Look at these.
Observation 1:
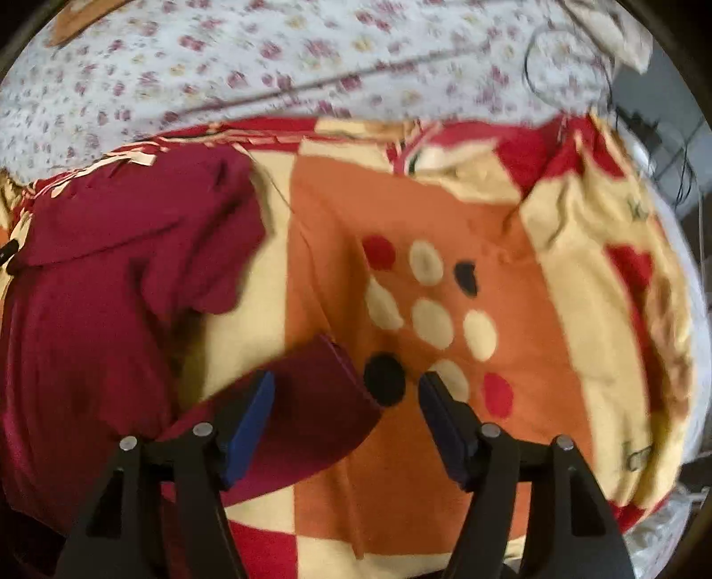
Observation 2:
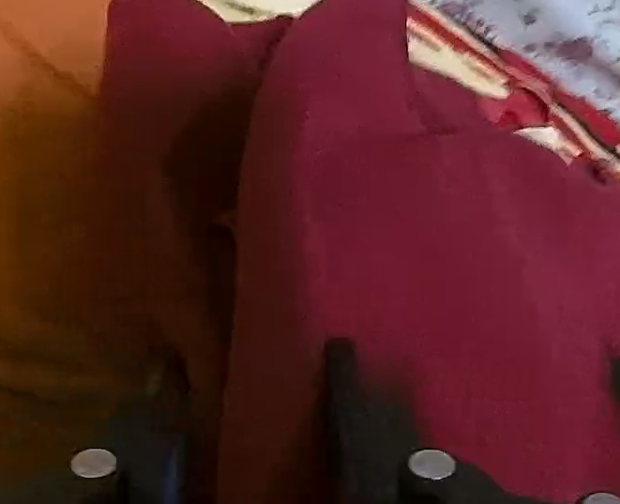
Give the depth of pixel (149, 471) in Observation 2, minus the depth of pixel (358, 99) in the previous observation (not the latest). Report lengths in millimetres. -208 mm
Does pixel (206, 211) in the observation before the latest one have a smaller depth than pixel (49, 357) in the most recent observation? no
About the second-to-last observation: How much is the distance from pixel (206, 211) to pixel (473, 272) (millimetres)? 213 mm
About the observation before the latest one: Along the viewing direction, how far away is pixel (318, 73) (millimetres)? 252 mm
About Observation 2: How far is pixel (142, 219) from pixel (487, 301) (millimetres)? 89 mm
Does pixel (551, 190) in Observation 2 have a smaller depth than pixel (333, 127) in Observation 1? yes
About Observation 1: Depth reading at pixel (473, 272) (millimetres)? 206 mm
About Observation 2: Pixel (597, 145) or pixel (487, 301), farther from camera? pixel (597, 145)
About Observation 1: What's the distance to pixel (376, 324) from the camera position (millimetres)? 163 mm
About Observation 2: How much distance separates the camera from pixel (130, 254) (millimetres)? 131 mm
